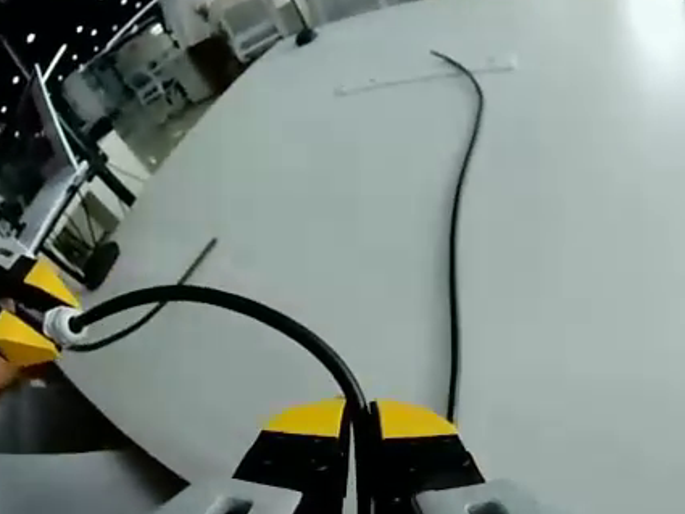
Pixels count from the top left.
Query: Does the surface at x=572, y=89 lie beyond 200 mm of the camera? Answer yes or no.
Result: yes
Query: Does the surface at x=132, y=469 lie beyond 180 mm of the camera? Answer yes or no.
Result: yes
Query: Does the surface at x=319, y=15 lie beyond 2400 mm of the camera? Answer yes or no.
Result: no
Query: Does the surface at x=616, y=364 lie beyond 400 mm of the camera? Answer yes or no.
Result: no
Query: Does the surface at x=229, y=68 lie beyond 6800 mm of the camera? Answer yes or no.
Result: no
